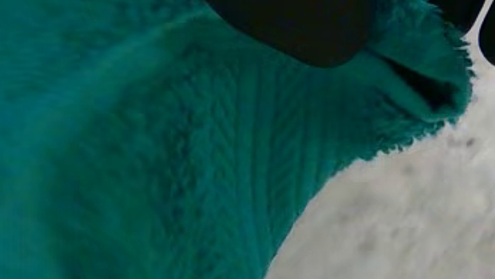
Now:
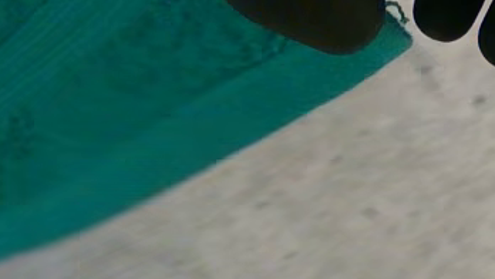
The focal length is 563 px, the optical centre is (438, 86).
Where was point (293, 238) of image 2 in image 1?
out of view
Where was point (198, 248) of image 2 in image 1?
out of view
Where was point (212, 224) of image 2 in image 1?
out of view
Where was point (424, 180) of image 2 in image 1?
out of view
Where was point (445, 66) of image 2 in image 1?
out of view
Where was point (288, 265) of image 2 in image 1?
out of view
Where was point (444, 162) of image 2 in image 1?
out of view
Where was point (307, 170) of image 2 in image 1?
out of view
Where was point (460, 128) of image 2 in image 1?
out of view
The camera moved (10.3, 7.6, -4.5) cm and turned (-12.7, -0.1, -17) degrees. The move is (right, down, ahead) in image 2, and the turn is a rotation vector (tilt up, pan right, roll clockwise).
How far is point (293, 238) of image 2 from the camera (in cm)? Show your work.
Match in image 1: out of view, so can't triangulate
Depth ~ 49.9 cm
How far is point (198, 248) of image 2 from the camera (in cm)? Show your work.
Match in image 1: out of view, so can't triangulate
Depth ~ 47.8 cm
